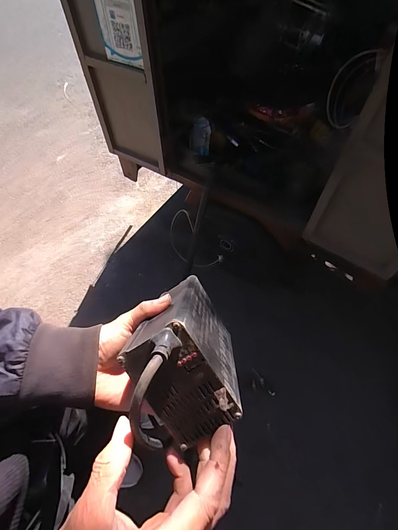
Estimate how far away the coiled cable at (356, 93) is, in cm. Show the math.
Edges: (369, 49), (334, 129)
Physical size ≈ 22.0 cm
Size in the image = √((369 - 334)² + (129 - 49)²) = 87 px
Focal length ≈ 280 px
Depth = focal length × physical size / size in the image = 280 × 22.0 / 87 = 70.8 cm
